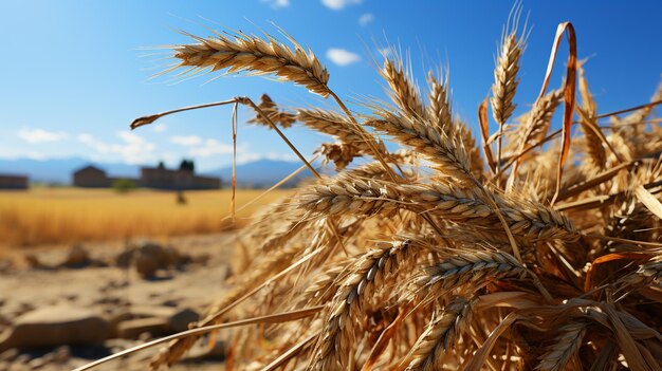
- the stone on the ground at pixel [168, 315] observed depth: 4.1 feet
